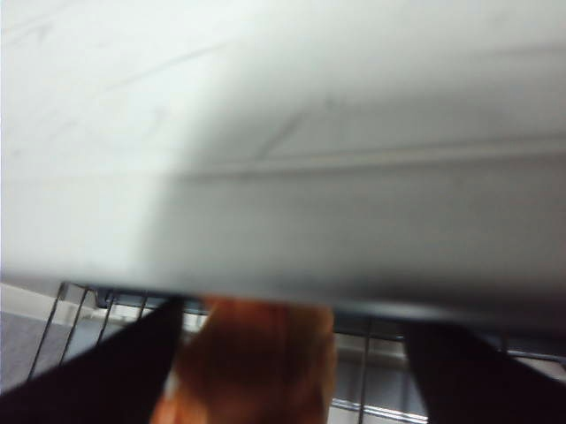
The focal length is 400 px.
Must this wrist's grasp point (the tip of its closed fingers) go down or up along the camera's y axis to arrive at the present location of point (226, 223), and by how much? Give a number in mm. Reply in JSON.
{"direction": "up", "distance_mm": 27}

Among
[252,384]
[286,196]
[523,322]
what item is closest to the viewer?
[523,322]

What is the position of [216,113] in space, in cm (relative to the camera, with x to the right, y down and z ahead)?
(-1.4, -1.8, 7.3)

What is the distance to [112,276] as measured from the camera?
0.090 meters

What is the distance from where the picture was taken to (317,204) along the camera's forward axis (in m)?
0.075

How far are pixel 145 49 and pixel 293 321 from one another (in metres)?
0.071

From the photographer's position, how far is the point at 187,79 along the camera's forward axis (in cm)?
7.3

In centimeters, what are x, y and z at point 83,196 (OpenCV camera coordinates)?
(-4.5, -0.3, 8.8)

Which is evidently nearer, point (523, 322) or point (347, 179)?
point (523, 322)

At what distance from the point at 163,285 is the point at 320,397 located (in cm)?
5.3

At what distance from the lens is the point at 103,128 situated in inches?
3.13

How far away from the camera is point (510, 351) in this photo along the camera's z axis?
0.585ft

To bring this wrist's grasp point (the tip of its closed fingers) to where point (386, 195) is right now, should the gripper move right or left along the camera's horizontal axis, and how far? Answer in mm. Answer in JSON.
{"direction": "right", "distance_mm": 17}

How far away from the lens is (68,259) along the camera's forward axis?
95 mm

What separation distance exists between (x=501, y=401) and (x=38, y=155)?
0.105 m

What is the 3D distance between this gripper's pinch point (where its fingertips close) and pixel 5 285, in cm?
17.9

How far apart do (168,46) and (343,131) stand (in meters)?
0.035

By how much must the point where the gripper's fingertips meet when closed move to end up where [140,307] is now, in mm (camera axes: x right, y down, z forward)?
(-92, 29, 119)

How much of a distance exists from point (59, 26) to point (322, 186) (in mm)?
60

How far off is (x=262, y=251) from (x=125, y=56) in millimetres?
45

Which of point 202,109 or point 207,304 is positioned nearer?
point 202,109

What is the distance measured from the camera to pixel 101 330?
9.92 inches

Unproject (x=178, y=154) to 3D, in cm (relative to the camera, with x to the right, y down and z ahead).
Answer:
(-2.2, -1.1, 7.9)

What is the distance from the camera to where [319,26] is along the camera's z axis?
0.211ft

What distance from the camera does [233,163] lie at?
86 mm

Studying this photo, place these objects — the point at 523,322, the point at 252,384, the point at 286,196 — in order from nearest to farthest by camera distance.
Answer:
the point at 523,322
the point at 286,196
the point at 252,384

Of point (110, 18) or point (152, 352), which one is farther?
point (152, 352)
